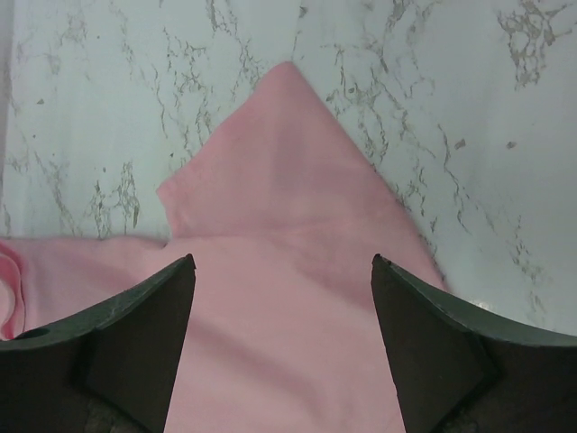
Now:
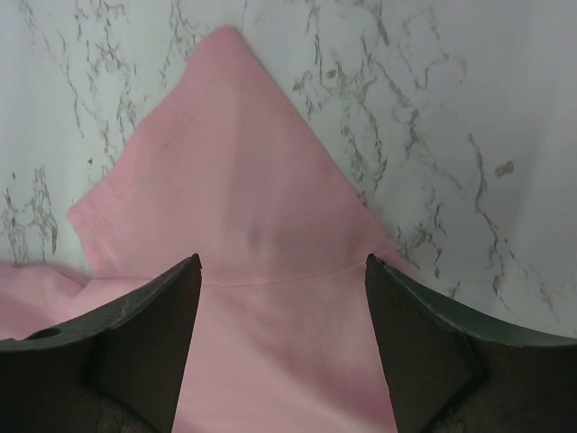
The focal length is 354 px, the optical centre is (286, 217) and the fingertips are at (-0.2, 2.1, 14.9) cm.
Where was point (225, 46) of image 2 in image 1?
[285, 74]
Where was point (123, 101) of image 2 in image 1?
[201, 111]
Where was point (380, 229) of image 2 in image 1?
[385, 187]
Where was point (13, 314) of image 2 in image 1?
[96, 276]
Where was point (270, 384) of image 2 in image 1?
[309, 302]
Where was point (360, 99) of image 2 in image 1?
[370, 105]
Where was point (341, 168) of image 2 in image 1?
[359, 148]
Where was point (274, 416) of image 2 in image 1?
[313, 325]
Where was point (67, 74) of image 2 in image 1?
[157, 94]
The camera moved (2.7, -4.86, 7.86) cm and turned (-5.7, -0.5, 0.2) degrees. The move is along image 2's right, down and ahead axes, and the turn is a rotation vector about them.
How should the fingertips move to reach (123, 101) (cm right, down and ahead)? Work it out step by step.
Same point in image 1: (201, 111)
Lens distortion: small
Without the rotation = (201, 111) rotated by (5.7, 0.5, -0.2) degrees = (201, 72)
Parallax in x = 201 - 123 = 78 px
Pixels from centre = 201 - 286 = -85 px
Depth = (focal length * move right - pixels from centre * move ahead) / parallax = (354 * 2.7 - (-85) * 7.86) / 78 = (955.8 - (-668.1)) / 78 = 1623.9 / 78 = 20.8 cm
Right of the camera = (x - centre x) * depth / focal length = (123 - 286) * 20.8 / 354 = -9.6 cm
Down from the camera = (y - centre y) * depth / focal length = (101 - 217) * 20.8 / 354 = -6.8 cm
Offset = (right, down, depth) - fingertips = (-9.6, -6.8, 20.8) - (-0.2, 2.1, 14.9) = (-9.4, -8.9, 5.9) cm
Would the fingertips close on that exact spot? no
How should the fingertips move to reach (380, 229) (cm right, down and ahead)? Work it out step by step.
Same point in image 1: (385, 187)
Lens distortion: small
Without the rotation = (385, 187) rotated by (5.7, 0.5, -0.2) degrees = (390, 151)
Parallax in y = 151 - 229 = -78 px
Pixels from centre = 151 - 217 = -66 px
Depth = (focal length * move down - pixels from centre * move ahead) / parallax = (354 * (-4.86) - (-66) * 7.86) / (-78) = (-1720.44 - (-518.76)) / (-78) = -1201.68 / (-78) = 15.4 cm
Right of the camera = (x - centre x) * depth / focal length = (380 - 286) * 15.4 / 354 = 4.1 cm
Down from the camera = (y - centre y) * depth / focal length = (229 - 217) * 15.4 / 354 = 0.5 cm
Offset = (right, down, depth) - fingertips = (4.1, 0.5, 15.4) - (-0.2, 2.1, 14.9) = (4.3, -1.6, 0.5) cm
Would the fingertips close on that exact spot? maybe
